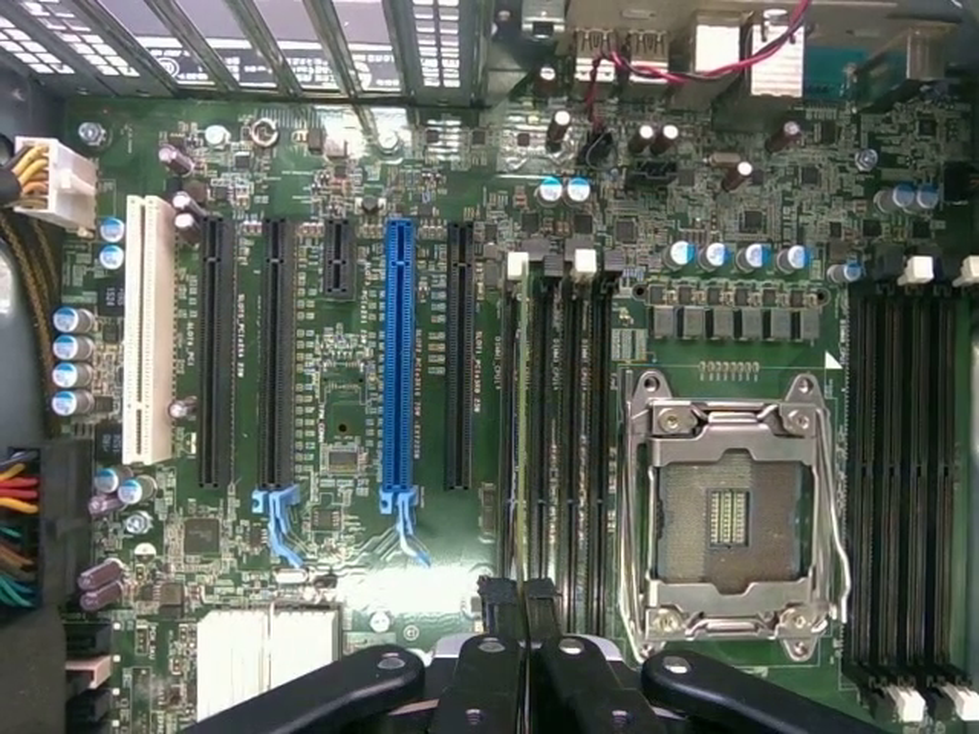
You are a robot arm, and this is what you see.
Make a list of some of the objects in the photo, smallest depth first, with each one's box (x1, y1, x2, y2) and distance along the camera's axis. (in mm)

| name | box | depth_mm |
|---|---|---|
| white power connector | [14, 136, 98, 231] | 188 |
| white PCI slot | [122, 196, 176, 465] | 192 |
| green computer motherboard | [63, 99, 971, 732] | 197 |
| black PCIe slot | [196, 217, 237, 489] | 200 |
| blue PCIe slot | [379, 219, 416, 515] | 201 |
| black RAM slot | [323, 219, 356, 301] | 201 |
| black PCIe slot | [259, 219, 295, 488] | 202 |
| black PCIe slot | [445, 223, 476, 489] | 207 |
| black PCIe slot | [555, 278, 589, 632] | 207 |
| black PCIe slot | [526, 277, 557, 578] | 210 |
| black RAM slot | [584, 251, 624, 636] | 210 |
| black RAM slot | [844, 283, 965, 717] | 215 |

